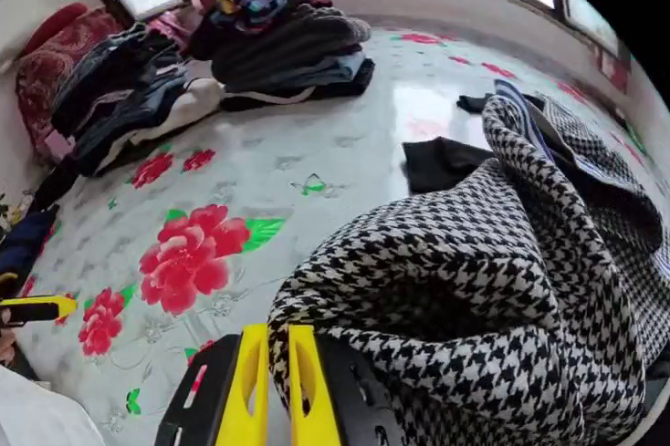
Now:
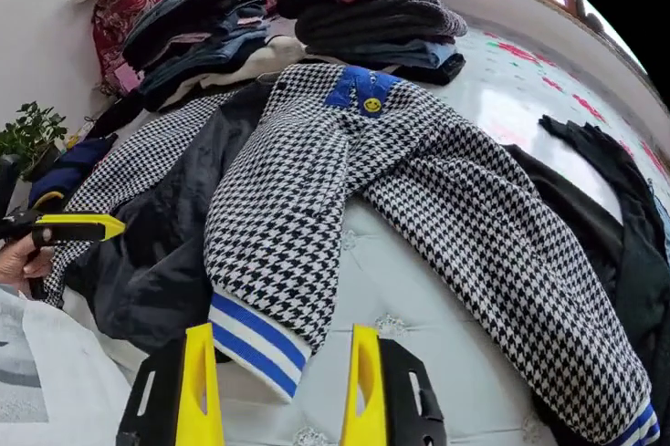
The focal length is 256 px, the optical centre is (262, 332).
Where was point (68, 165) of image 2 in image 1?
[16, 243]
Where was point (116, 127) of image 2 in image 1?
[55, 197]
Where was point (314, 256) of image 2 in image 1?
moved
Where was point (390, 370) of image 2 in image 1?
moved
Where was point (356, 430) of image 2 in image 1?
moved
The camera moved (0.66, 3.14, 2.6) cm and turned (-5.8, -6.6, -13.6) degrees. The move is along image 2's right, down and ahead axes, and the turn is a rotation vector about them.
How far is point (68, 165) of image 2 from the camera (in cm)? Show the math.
Match in image 1: (16, 243)
Lens distortion: too large to triangulate
Depth ≈ 57.7 cm
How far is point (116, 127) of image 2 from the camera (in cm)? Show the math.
Match in image 1: (55, 197)
Lens distortion: too large to triangulate
Depth ≈ 70.5 cm
